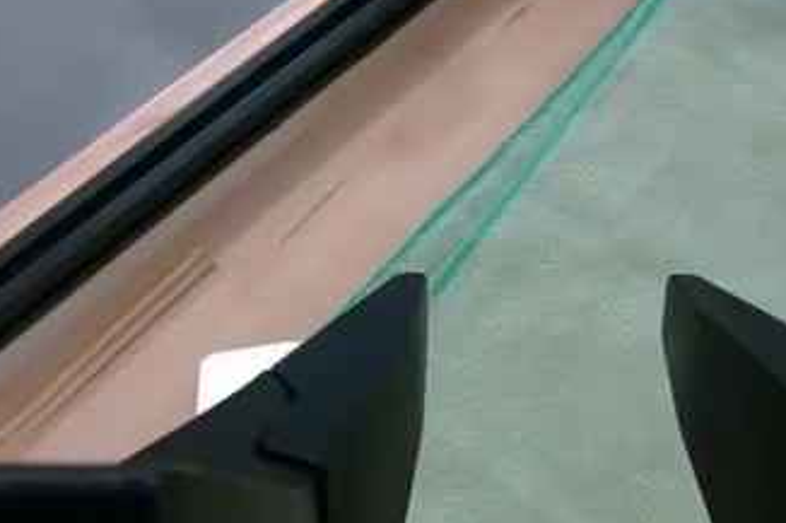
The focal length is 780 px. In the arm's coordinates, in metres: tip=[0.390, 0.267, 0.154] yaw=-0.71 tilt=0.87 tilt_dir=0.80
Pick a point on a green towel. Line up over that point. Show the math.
Green towel: pixel (784, 148)
Where the gripper would land: (491, 486)
Gap right in the image ~ 0.117 m
Gap up in the image ~ 0.126 m
Image right, in the arm's axes = (cos(yaw), sin(yaw)) = (cos(-0.71), sin(-0.71)) = (0.758, -0.652)
Image up, in the arm's axes = (-sin(yaw), cos(yaw)) = (0.652, 0.758)
Move = gap right * image right + gap up * image up = 0.117 * (0.758, -0.652) + 0.126 * (0.652, 0.758) = (0.171, 0.019) m
Goal = tip + move = (0.390, 0.267) + (0.171, 0.019) = (0.561, 0.286) m
Length of the move = sqrt(0.171**2 + 0.019**2) = 0.172 m
Lined up to begin with (within 0.02 m)? 0.172 >= 0.02, so no
